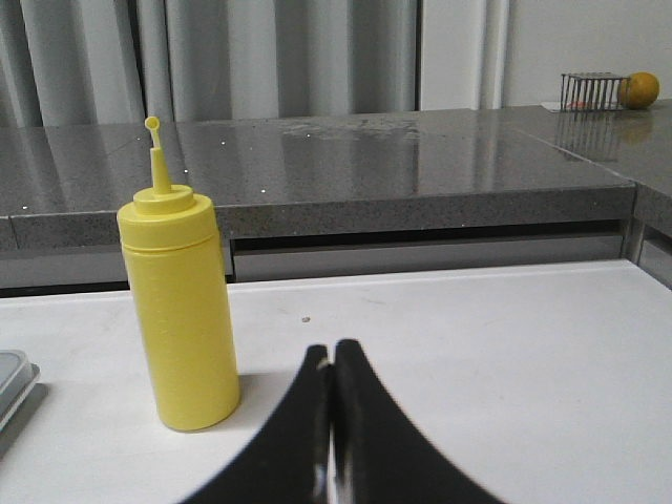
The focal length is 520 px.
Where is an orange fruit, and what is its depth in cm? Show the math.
Location: (639, 88)
Edges: (618, 90), (659, 90)
Span in the image = 659 - 618 = 41 px
Real span ~ 7.9 cm
Distance from the camera = focal length * real span / span in the image = 520 * 7.9 / 41 = 100.2 cm
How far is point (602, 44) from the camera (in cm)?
112.4
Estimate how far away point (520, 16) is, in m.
1.098
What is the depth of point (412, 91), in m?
1.178
